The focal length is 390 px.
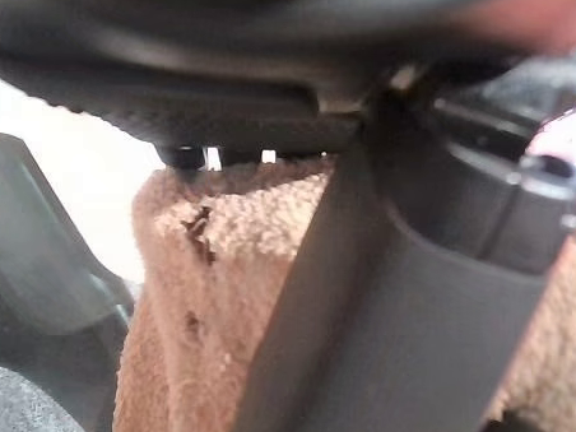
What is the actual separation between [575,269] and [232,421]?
0.077 m

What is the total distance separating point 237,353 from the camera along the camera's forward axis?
0.084m

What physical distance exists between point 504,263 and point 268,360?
0.042 metres

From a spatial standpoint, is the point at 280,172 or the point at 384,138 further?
the point at 280,172

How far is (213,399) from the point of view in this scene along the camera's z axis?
0.088 meters

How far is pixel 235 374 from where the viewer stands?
0.085m

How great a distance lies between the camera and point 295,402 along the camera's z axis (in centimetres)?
6.2

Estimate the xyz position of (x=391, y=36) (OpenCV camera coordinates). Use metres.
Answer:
(0.013, -0.022, 0.050)

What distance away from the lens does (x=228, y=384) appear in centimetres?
8.6

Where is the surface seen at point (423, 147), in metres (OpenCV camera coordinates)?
(0.018, -0.009, 0.053)

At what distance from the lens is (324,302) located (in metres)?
0.059

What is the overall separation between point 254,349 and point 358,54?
0.058 m

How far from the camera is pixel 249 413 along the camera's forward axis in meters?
0.073

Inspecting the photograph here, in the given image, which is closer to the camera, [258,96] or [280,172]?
[258,96]

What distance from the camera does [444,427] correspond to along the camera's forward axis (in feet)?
0.199

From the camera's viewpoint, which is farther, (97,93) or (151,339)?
(151,339)

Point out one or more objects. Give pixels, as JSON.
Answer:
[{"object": "cloth", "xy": [208, 348]}]
